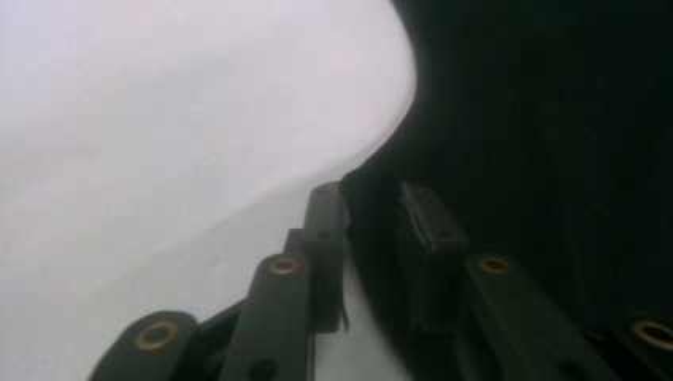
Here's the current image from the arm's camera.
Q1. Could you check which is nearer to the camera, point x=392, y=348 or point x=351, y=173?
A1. point x=392, y=348

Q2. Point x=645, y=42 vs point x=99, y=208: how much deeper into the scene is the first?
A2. 3.6 inches

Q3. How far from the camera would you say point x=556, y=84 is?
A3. 6.4 inches

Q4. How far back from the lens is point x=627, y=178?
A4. 5.5 inches

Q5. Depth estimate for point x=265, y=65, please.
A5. 5.3 inches

